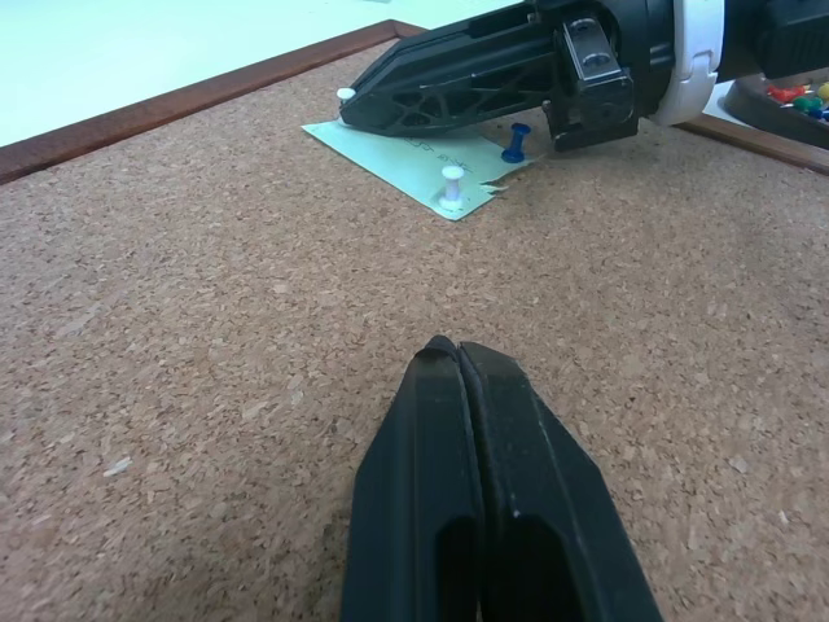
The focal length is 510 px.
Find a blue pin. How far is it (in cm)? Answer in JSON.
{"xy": [518, 140], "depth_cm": 17.8}
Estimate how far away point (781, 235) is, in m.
0.162
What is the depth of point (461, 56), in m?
0.166
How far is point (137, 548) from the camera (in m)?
0.083
